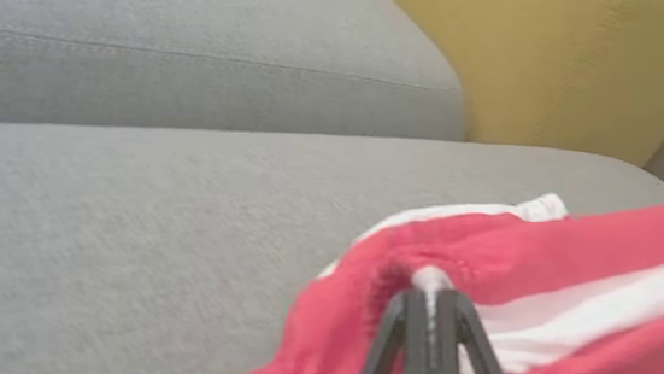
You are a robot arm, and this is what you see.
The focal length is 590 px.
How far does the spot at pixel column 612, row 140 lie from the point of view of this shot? 0.747 m.
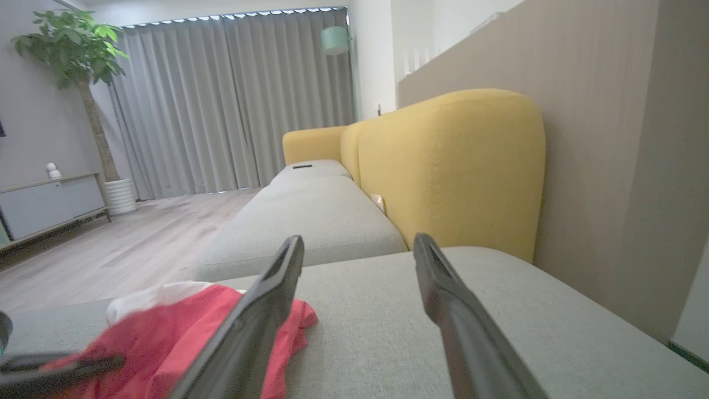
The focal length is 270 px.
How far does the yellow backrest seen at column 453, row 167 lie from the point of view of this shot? 0.606 m.
